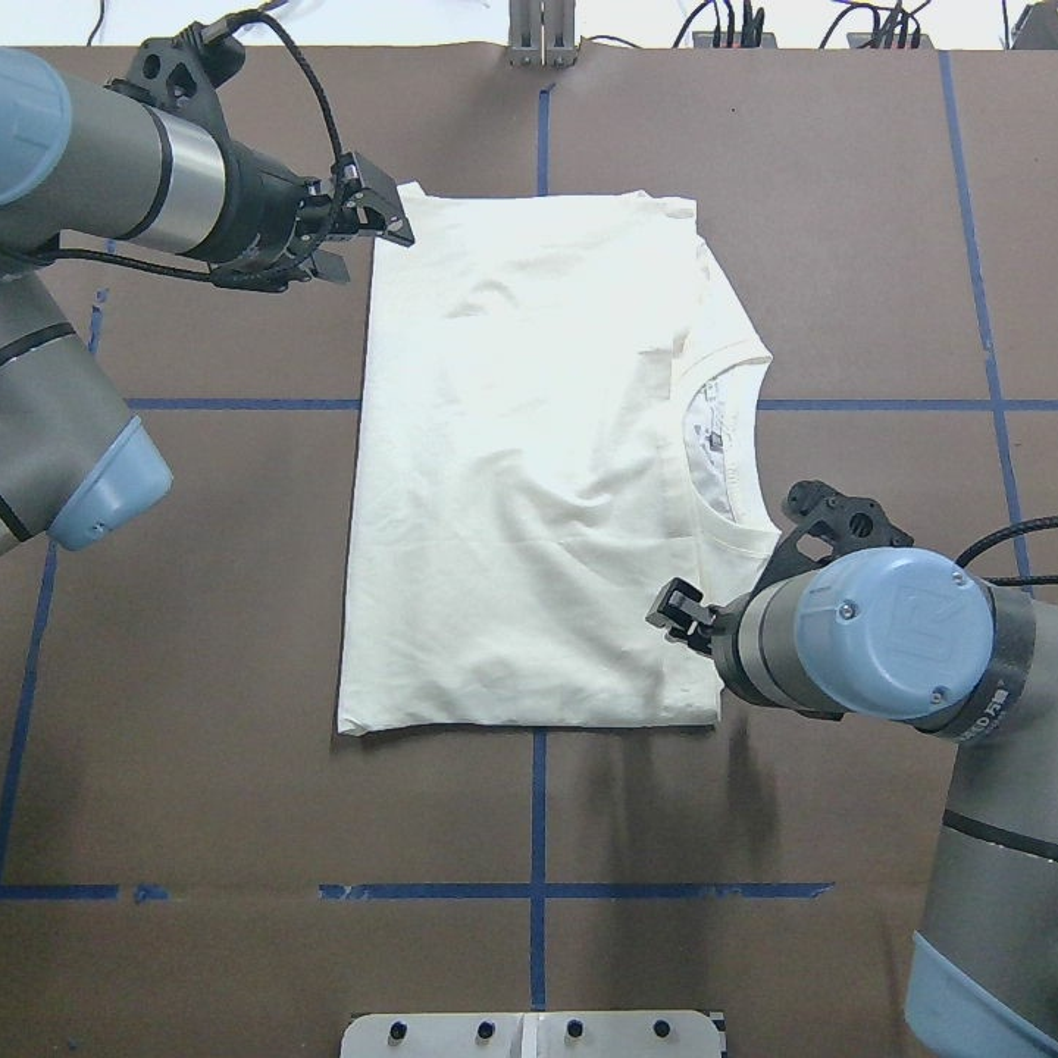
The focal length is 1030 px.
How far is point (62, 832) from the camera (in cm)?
76.4
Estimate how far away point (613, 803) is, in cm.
77.9
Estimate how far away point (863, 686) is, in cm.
45.3
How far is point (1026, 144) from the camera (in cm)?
99.9
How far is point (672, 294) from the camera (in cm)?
90.3
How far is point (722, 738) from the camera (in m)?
0.797
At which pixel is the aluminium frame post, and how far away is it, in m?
(541, 33), 0.990 m
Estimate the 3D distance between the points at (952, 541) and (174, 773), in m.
0.651
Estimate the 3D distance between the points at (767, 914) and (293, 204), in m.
0.591
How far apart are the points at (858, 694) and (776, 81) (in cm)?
77.2
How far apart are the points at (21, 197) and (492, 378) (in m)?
0.443
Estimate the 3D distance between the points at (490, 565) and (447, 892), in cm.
25.1
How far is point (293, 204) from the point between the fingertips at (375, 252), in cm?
13.3
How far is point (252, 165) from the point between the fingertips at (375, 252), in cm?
16.3
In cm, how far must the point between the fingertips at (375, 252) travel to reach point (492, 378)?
16.6
